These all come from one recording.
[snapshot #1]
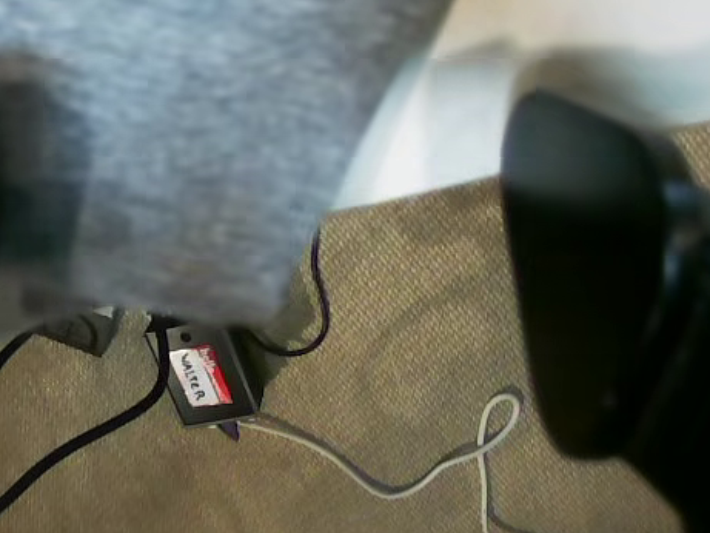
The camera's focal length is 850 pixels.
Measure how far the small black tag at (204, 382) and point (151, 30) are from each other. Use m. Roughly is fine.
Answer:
0.80 m
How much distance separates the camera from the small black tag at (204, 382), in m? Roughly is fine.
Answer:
0.90 m
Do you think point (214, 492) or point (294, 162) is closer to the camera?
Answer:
Point (294, 162)
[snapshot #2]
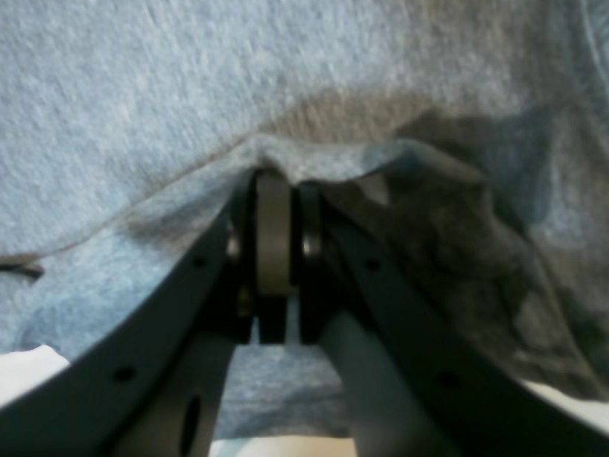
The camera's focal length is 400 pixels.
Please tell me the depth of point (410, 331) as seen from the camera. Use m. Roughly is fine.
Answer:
0.07 m
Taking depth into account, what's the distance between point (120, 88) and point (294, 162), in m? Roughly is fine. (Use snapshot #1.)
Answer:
0.03 m
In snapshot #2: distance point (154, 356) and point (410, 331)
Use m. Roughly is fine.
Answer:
0.04 m
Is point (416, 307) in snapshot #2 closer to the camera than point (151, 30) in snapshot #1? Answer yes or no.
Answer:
Yes
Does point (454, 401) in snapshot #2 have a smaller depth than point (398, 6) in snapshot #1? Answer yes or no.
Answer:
Yes
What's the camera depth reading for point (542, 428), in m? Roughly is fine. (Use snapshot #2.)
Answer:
0.05 m
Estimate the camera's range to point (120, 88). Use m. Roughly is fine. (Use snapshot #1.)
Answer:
0.12 m
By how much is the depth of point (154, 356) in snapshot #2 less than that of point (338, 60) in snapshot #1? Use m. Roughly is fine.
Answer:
0.06 m
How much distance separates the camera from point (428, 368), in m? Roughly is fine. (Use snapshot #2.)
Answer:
0.06 m
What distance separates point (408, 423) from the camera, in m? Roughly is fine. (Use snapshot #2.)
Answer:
0.06 m
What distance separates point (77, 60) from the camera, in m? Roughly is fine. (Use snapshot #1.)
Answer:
0.12 m
